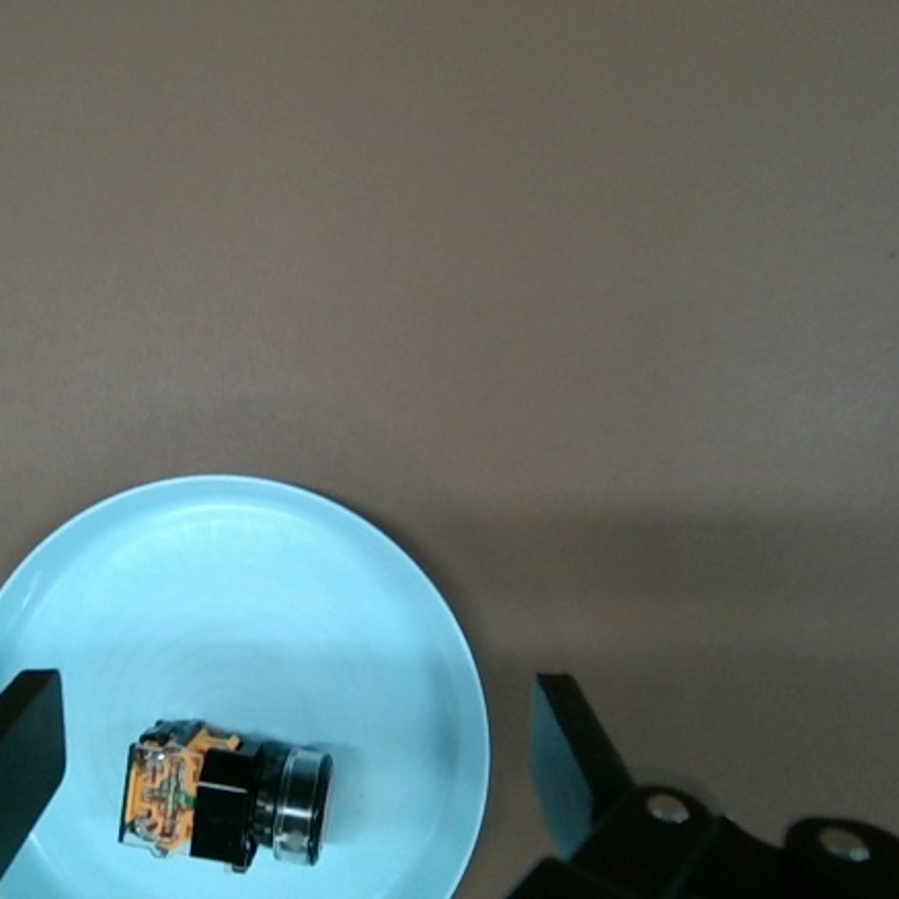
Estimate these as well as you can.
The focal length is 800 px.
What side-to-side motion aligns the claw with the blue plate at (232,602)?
left: 3.1 centimetres
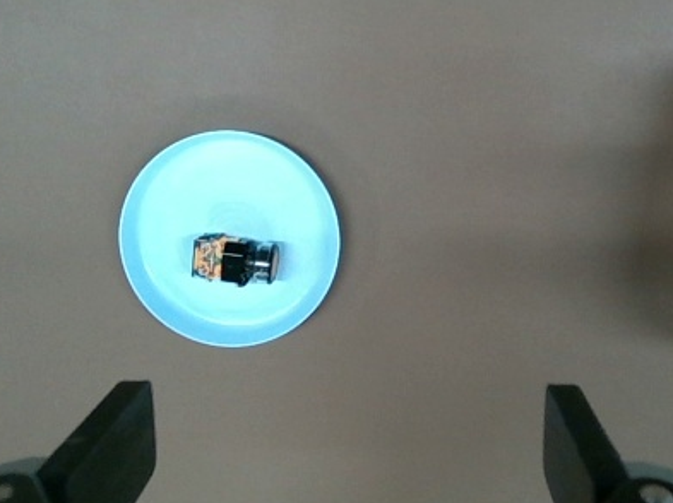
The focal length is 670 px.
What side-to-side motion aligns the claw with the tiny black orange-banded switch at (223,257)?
left: 12.7 centimetres
